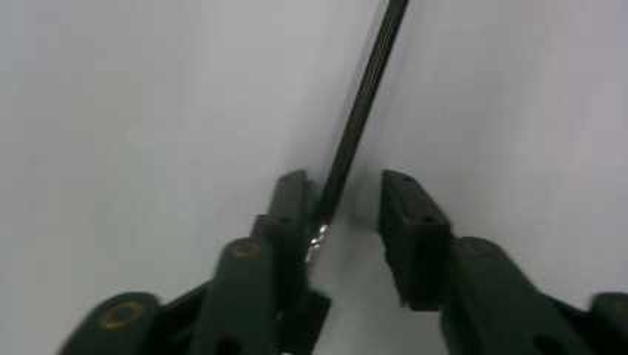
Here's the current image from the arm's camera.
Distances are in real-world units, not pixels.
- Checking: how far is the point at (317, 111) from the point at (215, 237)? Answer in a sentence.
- The point at (317, 111) and the point at (215, 237) sit about 5.5 centimeters from each other.
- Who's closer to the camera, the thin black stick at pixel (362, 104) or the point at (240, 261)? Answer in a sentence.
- Of the two, the thin black stick at pixel (362, 104) and the point at (240, 261), the one nearest the camera is the point at (240, 261).
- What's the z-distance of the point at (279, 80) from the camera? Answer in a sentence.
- The depth of the point at (279, 80) is 10.5 centimeters.
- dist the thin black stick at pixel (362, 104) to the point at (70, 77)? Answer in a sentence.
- Between the thin black stick at pixel (362, 104) and the point at (70, 77), the distance is 9.5 centimeters.
